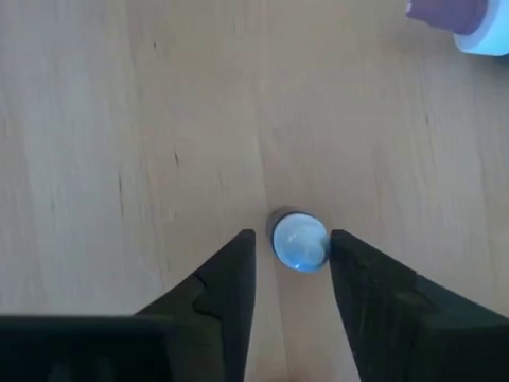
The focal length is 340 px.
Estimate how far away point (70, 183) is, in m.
0.135
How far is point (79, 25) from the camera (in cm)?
13.4
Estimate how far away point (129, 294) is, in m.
0.138
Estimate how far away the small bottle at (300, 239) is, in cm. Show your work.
Physical span ≈ 1.8 cm
Opposite edges: (270, 239), (328, 239)
Apparent span = 328 − 270 = 58 px
Depth = focal length × physical span ÷ apparent span = 340 × 1.8 ÷ 58 = 10.6 cm
